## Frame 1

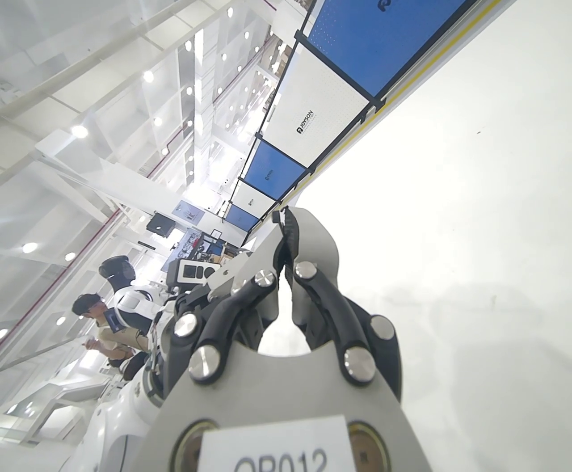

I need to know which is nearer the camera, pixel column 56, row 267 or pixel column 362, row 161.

That's pixel column 362, row 161.

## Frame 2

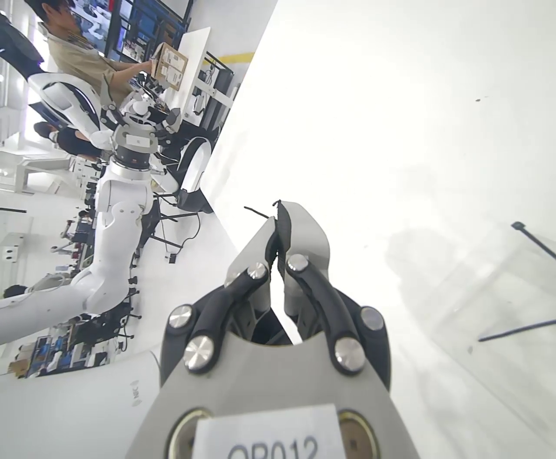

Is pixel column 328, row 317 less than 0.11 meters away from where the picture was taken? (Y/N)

Y

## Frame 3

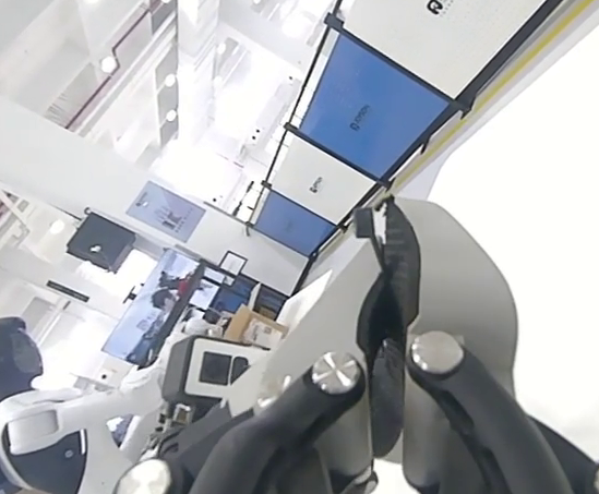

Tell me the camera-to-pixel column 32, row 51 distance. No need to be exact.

Depth: 6.5 meters.

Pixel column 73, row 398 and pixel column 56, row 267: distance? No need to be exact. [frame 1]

I'd say 3.1 meters.

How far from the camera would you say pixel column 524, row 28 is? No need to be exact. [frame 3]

It's about 2.5 meters away.

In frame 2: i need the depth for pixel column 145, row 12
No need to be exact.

It's 3.0 meters away.

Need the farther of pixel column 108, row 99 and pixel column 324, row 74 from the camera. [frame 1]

Pixel column 108, row 99 is further.

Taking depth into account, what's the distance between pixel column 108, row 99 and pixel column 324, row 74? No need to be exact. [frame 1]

About 5.2 meters, straight-line.

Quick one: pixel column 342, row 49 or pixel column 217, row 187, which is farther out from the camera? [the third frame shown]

Pixel column 217, row 187 sits farther back.

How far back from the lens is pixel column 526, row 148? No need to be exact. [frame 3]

It's roughly 0.5 meters from the lens.

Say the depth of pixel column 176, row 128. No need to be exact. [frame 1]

Close to 6.3 meters.

